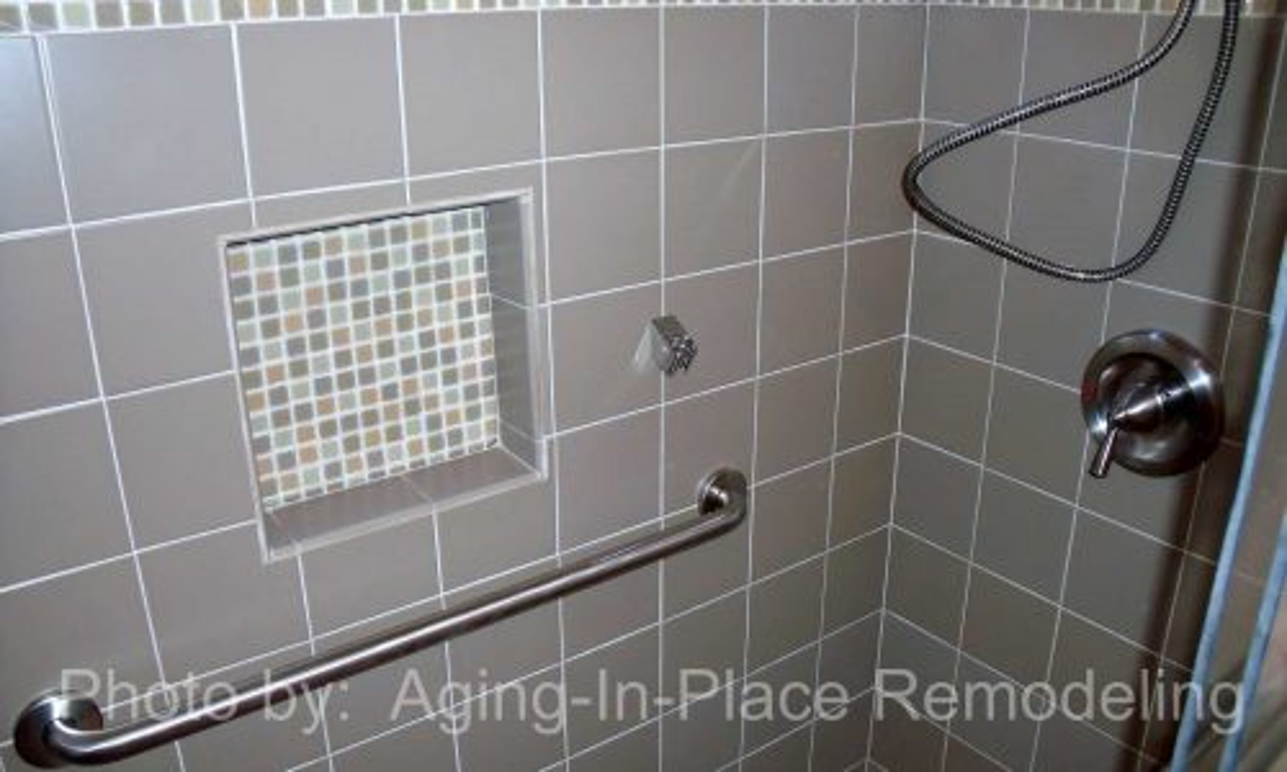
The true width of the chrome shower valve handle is 15 cm.
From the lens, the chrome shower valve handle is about 161 cm away.
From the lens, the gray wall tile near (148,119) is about 130 cm away.
